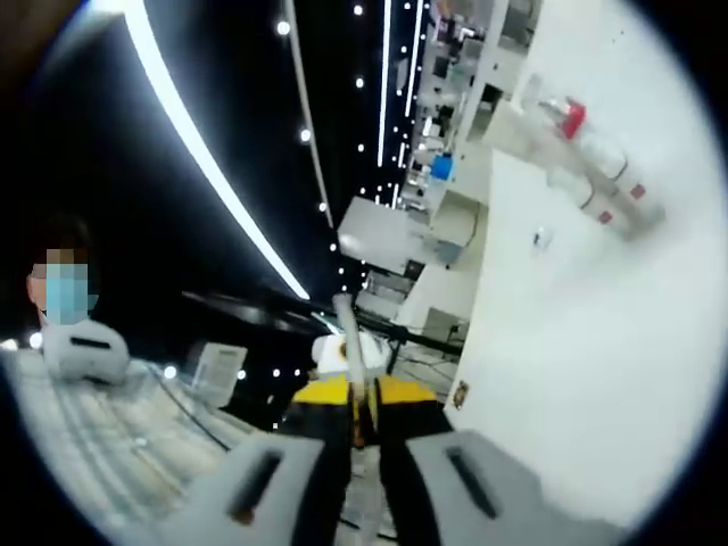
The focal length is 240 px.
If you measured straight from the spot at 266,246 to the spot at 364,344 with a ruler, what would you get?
Estimated: 2.7 m.
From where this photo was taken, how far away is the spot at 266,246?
I'd estimate 2.7 m.
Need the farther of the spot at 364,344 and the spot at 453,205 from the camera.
Looks like the spot at 453,205.
